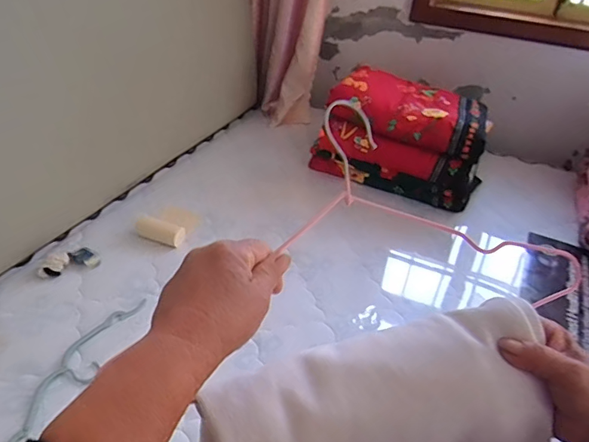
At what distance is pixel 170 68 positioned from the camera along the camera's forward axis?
1.421m

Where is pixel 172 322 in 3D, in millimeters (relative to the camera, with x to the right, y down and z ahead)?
(-69, 57, 255)

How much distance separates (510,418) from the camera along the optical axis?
0.324m

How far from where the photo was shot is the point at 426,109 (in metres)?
1.414

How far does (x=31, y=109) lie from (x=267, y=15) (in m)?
0.953

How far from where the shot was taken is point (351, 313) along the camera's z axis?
106.6cm

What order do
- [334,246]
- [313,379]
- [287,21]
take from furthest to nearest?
[287,21], [334,246], [313,379]

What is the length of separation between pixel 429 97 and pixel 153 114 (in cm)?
89.2

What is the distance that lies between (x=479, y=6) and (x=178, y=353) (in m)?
1.728

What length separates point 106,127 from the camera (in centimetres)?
127.7

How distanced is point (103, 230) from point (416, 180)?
93.7 centimetres

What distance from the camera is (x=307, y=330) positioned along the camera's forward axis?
1.029 m

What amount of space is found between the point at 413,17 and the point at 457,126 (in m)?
0.530

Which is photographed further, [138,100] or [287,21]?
[287,21]

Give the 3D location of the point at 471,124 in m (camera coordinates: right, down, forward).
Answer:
(0.523, -0.285, 1.337)

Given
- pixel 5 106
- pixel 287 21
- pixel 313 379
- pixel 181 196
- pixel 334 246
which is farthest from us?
pixel 287 21

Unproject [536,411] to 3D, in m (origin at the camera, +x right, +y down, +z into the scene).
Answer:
(0.178, 0.140, 0.332)

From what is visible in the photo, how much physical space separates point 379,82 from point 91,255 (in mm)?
978

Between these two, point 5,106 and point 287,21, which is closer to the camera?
point 5,106

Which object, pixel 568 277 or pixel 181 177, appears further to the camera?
pixel 181 177

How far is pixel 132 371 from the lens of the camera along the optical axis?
0.743ft

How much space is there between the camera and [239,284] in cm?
27.4

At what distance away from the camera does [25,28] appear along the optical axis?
0.996 m
